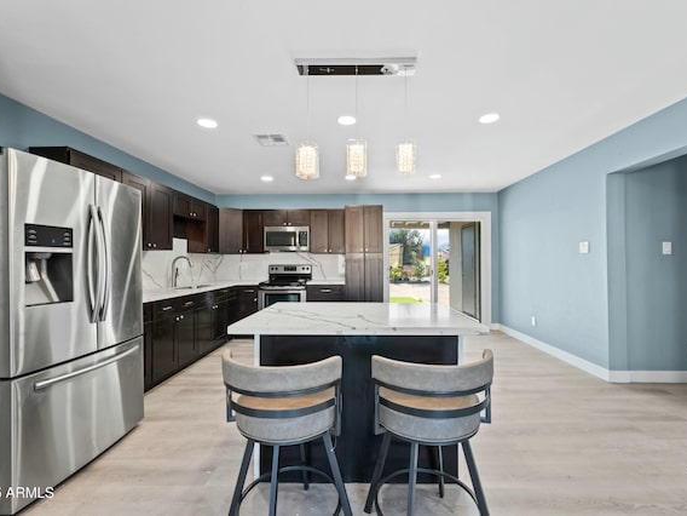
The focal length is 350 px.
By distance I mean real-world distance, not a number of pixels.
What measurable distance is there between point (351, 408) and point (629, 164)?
10.8 ft

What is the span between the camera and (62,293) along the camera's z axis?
2057 millimetres

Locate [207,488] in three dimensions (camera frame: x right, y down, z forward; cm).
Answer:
(-76, 129, 199)

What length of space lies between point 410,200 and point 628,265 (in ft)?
10.9

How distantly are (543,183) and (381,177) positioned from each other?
2161 mm

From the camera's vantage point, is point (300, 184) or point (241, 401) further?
point (300, 184)

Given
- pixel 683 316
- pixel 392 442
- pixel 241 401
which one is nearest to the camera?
pixel 241 401

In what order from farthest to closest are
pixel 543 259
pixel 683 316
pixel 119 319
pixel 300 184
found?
pixel 300 184 → pixel 543 259 → pixel 683 316 → pixel 119 319

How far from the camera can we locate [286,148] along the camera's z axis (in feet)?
12.2

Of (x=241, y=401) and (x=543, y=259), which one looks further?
(x=543, y=259)

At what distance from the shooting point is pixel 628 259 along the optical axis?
3.38 metres

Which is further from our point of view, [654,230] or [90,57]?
[654,230]

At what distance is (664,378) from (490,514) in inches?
115

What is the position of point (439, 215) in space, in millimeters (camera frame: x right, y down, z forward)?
(1672, -744, 5994)

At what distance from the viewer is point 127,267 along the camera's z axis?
250cm

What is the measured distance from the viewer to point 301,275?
240 inches

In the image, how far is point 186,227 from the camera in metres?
5.22

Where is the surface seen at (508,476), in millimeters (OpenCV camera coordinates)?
(971, 1280, 2017)

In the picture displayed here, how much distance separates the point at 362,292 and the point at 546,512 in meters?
3.85

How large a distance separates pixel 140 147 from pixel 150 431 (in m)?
2.74

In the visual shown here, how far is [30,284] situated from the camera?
6.29ft

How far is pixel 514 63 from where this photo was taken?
2.08m

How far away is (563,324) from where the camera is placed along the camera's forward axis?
4149 mm
